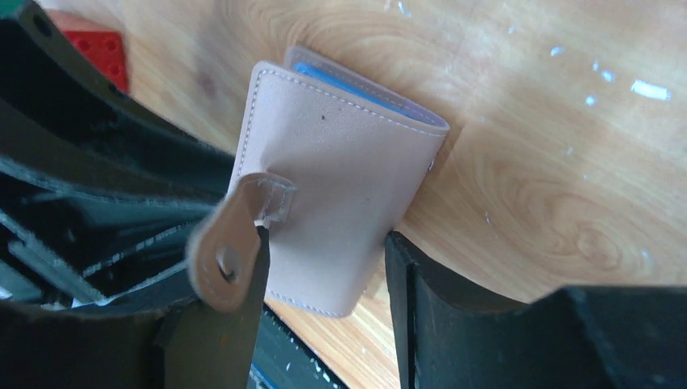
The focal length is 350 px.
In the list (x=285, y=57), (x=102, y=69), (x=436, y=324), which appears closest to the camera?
(x=436, y=324)

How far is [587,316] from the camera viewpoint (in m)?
0.03

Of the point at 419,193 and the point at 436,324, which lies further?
the point at 419,193

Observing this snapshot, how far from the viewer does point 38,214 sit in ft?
0.39

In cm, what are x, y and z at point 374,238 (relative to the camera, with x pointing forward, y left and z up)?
(14.3, -1.4, -1.9)

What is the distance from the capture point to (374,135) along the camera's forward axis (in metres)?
0.13

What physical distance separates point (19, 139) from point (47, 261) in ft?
0.16

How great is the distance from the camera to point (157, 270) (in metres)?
0.16

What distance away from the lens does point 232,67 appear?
0.18m

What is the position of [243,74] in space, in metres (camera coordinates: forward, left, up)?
(0.182, 0.051, 0.062)

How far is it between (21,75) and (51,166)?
0.05m

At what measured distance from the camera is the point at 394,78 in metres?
0.14

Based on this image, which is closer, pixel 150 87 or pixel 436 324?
pixel 436 324

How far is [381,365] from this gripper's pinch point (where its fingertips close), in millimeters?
95

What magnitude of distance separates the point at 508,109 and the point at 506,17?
0.093 feet

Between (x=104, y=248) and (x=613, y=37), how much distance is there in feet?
0.64

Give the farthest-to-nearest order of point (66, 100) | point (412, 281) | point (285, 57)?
point (285, 57) → point (66, 100) → point (412, 281)

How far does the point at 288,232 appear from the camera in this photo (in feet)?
0.48

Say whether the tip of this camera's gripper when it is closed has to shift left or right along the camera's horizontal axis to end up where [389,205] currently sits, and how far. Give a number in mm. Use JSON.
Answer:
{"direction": "right", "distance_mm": 25}

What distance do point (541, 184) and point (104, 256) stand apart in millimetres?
172

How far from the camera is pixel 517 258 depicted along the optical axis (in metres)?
0.13

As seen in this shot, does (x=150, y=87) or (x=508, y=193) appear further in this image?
(x=150, y=87)

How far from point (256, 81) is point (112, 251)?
9.5cm

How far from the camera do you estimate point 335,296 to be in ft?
0.51

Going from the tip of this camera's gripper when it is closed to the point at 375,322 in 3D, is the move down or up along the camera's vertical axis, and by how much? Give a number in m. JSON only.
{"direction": "down", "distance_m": 0.051}

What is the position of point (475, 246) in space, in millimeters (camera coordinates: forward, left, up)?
(139, -55, -22)

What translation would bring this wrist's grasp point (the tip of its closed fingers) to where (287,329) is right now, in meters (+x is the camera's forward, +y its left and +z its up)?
(0.089, 0.030, -0.076)
